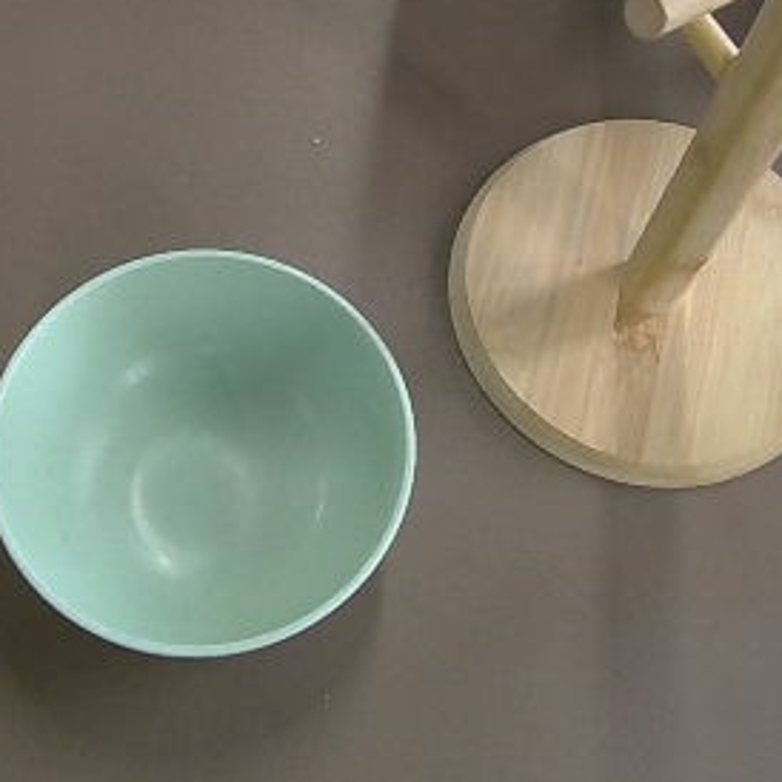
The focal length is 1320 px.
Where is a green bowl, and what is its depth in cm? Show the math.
Position in the image: (201, 423)
Edges: (201, 252), (201, 654)
Apparent span = 654 - 252 = 402 px
Real span ≈ 13.1 cm
Distance = focal length × real span / apparent span = 1320 × 13.1 / 402 = 43.0 cm
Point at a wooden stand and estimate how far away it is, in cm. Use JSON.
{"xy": [646, 281], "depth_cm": 46.6}
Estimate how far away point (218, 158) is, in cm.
52.2
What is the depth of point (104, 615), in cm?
39.7
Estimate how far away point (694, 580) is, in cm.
45.9
